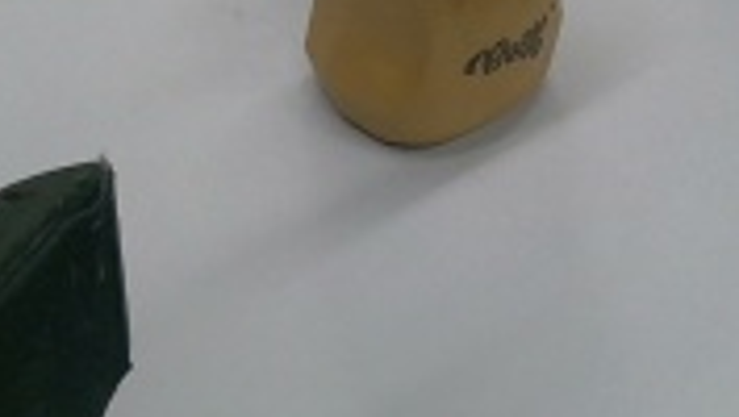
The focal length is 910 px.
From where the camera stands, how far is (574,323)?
0.247 metres

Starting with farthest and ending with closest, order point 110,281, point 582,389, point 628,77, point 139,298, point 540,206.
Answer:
point 628,77 > point 540,206 > point 139,298 > point 582,389 > point 110,281

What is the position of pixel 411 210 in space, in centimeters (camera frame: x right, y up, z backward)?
(1.3, 0.0, -27.6)

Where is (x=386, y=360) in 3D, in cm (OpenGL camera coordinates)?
(0.5, -3.9, -24.0)

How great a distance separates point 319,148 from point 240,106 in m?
0.035

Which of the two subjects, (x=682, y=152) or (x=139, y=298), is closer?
(x=139, y=298)

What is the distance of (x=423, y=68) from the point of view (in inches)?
10.56

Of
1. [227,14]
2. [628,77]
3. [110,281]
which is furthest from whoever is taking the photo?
[227,14]

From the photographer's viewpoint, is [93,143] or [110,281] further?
[93,143]

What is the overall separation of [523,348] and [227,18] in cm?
17.7

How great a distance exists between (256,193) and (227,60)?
0.068 metres

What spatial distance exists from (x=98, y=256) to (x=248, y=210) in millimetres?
184

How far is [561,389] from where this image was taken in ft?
0.764

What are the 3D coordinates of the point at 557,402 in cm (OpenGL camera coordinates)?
(4.7, -4.9, -23.0)

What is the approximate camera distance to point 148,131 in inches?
11.83

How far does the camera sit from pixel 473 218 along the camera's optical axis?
0.896ft

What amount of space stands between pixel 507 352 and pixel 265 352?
6.4 cm

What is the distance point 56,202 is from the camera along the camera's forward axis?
3.43 inches

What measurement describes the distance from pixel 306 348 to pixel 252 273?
0.030 metres

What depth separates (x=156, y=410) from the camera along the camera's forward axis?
0.230 meters

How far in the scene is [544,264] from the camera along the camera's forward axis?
10.28 inches

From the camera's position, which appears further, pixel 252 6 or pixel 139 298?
pixel 252 6

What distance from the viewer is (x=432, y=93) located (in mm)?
274
